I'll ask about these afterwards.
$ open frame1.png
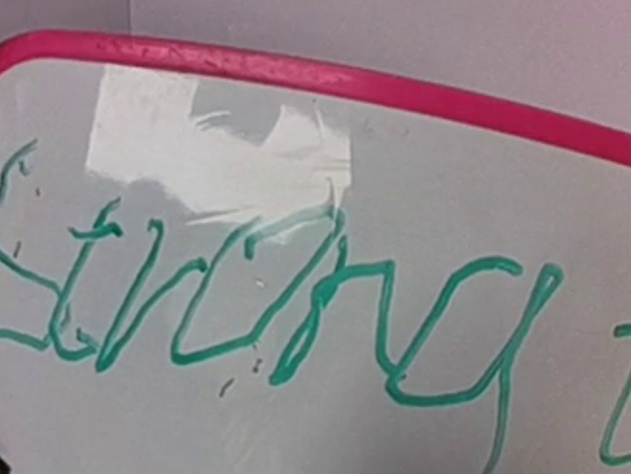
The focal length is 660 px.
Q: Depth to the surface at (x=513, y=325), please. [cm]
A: 12.1
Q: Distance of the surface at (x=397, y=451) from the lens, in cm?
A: 12.7
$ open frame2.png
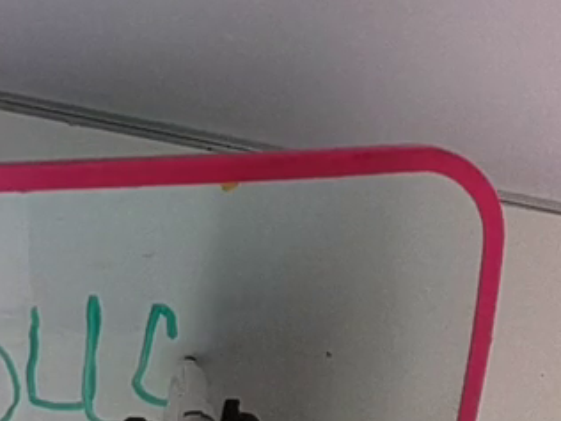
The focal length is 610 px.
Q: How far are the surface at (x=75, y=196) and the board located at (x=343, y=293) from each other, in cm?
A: 6.9
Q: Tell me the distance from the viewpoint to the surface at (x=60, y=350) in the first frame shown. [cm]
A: 13.3
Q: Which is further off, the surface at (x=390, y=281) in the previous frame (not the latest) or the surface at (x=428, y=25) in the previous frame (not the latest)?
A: surface at (x=428, y=25) in the previous frame (not the latest)
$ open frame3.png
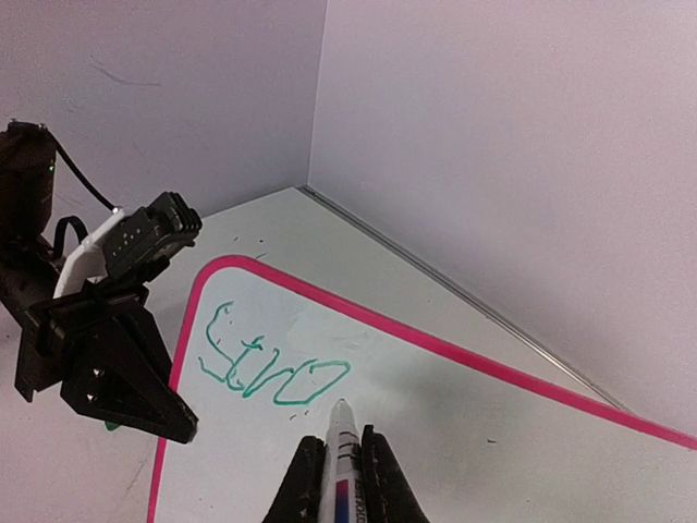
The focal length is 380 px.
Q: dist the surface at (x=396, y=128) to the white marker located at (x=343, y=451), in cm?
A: 60.6
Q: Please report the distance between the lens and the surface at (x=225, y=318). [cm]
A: 19.2
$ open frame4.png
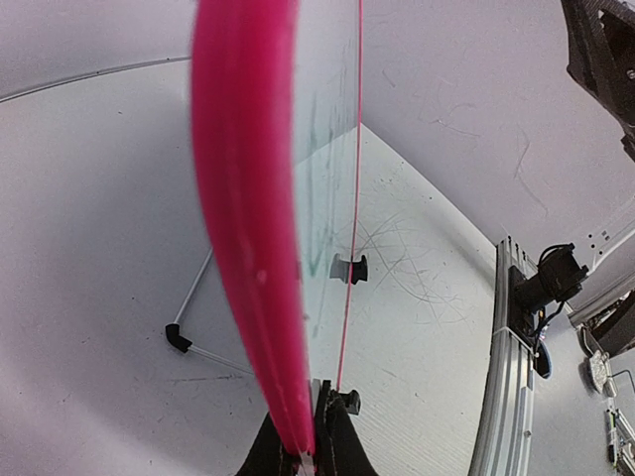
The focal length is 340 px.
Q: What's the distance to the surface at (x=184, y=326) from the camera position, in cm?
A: 25.8
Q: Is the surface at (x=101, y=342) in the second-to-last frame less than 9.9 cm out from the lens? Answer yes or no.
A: no
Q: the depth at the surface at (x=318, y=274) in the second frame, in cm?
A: 14.8
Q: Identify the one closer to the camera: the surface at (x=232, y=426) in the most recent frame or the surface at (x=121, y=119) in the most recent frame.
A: surface at (x=232, y=426) in the most recent frame
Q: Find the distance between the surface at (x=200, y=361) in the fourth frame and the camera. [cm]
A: 24.7
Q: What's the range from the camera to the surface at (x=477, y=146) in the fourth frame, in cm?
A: 63.9
